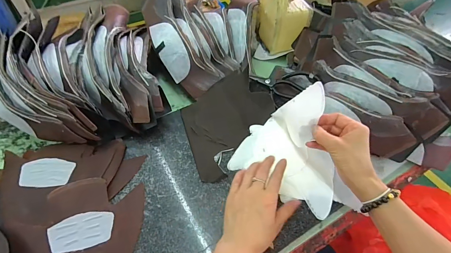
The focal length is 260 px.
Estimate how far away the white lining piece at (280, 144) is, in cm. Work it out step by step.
Edge pixels: (319, 81), (319, 220)
Real size ~ 22.6 cm
Size in pixels = 220 - 81 = 139 px
Distance = focal length * real size / size in pixels = 260 * 22.6 / 139 = 42.3 cm
